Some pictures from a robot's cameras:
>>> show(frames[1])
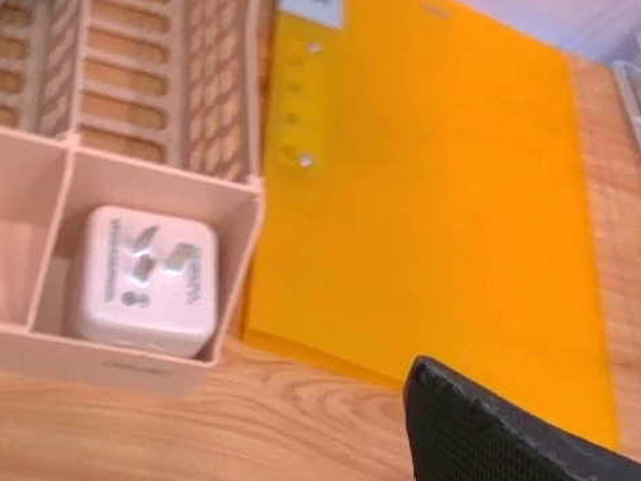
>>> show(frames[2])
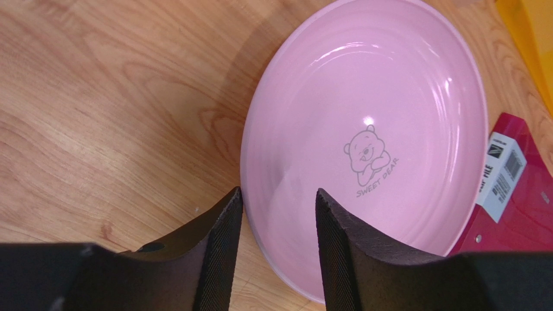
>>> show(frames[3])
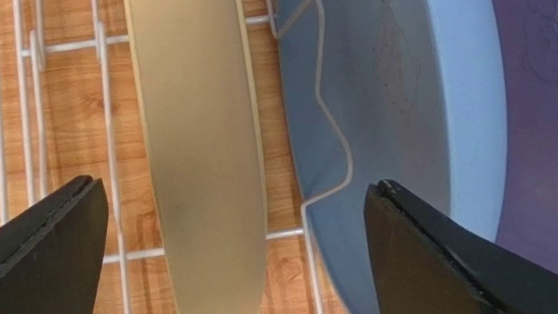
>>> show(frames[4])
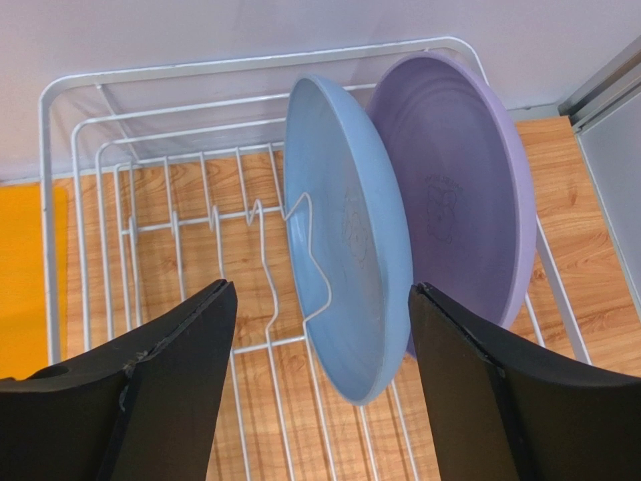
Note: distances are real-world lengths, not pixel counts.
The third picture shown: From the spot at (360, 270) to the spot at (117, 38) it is 169 mm.
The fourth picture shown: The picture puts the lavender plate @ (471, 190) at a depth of 252 mm.
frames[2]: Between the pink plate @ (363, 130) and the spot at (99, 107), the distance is 156 mm.
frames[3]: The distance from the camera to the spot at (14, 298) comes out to 91 mm.
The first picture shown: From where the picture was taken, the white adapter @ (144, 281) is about 350 mm away.
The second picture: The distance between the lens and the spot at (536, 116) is 291 mm.
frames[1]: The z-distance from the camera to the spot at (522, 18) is 690 mm.
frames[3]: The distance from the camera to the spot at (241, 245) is 174 mm.
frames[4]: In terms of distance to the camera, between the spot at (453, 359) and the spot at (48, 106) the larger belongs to the spot at (48, 106).
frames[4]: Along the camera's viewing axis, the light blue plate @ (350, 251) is 260 mm out.
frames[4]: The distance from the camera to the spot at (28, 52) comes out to 251 mm.
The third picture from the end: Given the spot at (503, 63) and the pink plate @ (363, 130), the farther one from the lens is the spot at (503, 63).
